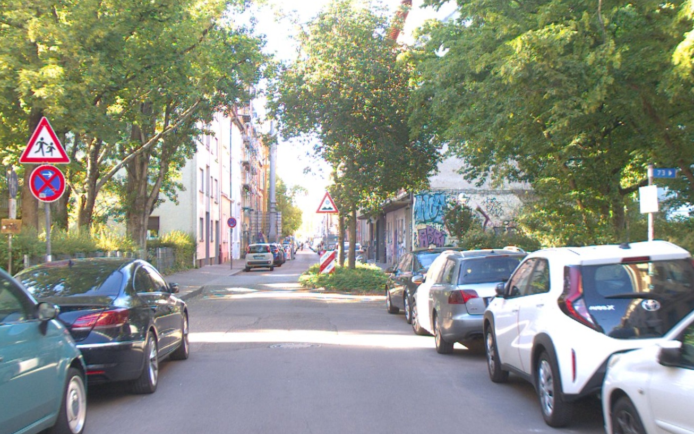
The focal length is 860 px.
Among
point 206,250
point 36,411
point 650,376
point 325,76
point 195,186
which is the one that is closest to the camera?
point 650,376

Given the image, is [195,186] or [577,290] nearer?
[577,290]

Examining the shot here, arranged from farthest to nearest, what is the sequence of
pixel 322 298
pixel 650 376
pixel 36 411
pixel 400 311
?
pixel 322 298 > pixel 400 311 > pixel 36 411 > pixel 650 376

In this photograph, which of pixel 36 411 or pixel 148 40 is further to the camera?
pixel 148 40

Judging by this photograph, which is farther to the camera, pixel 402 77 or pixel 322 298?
pixel 402 77

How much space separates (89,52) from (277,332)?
7789mm

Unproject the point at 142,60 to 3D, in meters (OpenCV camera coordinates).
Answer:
(-5.25, -3.82, 21.99)

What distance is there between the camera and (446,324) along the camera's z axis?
1212 cm

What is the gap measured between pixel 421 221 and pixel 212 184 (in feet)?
55.1

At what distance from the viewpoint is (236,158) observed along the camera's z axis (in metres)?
74.7

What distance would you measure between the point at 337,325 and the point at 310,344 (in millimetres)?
3506

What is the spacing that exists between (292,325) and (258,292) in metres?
11.2

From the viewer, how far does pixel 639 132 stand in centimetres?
2040

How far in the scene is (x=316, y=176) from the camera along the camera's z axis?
34.0 metres

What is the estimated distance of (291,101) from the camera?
29376 mm

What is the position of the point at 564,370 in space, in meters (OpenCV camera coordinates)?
(1.83, 1.23, 7.23)

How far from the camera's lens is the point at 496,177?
40186 millimetres

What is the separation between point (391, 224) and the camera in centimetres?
5920

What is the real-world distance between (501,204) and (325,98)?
16865 mm

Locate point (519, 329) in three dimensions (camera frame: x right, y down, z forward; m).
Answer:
(1.76, 1.09, 8.77)

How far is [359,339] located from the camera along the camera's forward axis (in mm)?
14203

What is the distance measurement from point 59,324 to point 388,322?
11299mm

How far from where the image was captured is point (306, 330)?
15.7 meters
